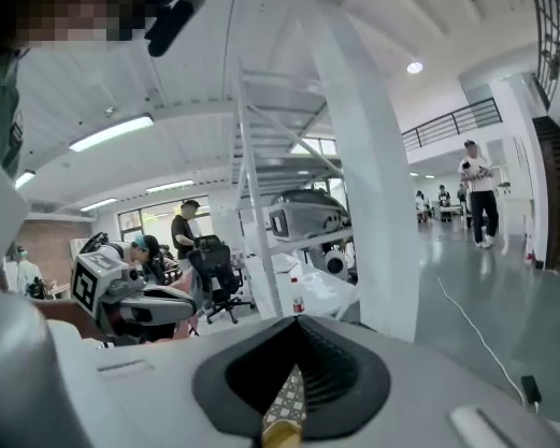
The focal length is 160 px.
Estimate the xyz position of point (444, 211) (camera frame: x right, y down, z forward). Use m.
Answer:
(5.131, -0.539, 3.653)

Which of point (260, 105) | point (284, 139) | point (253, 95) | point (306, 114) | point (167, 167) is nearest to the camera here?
point (253, 95)

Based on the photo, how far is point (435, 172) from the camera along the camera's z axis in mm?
4163

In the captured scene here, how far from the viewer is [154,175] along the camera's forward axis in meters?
3.418

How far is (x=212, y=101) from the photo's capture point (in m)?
1.908

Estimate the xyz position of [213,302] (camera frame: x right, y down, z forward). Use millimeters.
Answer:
(-1003, 1129, 2171)

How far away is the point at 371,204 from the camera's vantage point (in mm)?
618

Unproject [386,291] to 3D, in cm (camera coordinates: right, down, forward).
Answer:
(46.3, 29.3, 58.3)

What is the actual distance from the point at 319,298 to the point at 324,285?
188 mm

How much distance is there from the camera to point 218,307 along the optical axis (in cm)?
217.2

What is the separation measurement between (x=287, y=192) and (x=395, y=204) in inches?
19.90

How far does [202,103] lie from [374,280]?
8.873ft

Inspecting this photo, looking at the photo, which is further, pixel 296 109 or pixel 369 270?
pixel 296 109

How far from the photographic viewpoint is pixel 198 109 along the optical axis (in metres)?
1.862

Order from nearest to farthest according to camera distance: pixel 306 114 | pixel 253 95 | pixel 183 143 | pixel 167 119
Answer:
1. pixel 253 95
2. pixel 306 114
3. pixel 167 119
4. pixel 183 143

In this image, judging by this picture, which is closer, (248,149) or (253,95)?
(248,149)

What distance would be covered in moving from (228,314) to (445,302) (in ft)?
8.470

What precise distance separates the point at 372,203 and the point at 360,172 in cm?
14.9

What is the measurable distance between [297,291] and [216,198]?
16.806ft

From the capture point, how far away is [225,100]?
1.950 meters

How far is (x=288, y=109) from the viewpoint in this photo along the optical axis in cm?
99.1

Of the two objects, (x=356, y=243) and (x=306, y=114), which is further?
(x=306, y=114)

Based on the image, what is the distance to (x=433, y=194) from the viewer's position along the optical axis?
4.157 metres
